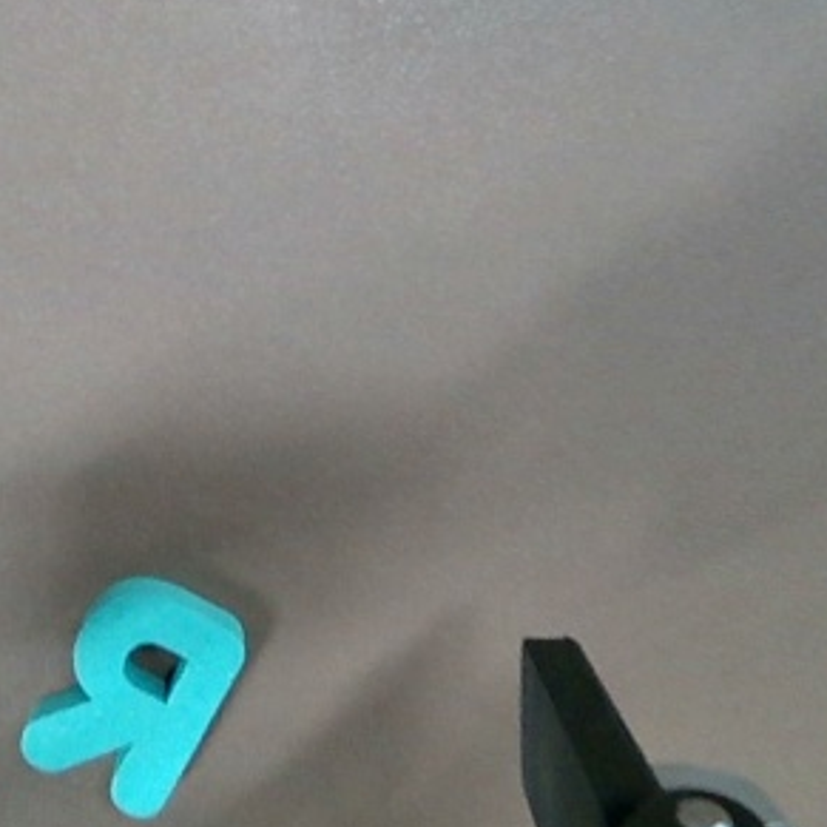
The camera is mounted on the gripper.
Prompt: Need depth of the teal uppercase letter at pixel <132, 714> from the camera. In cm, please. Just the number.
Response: 17.4

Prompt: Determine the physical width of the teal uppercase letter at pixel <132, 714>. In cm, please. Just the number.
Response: 2.4

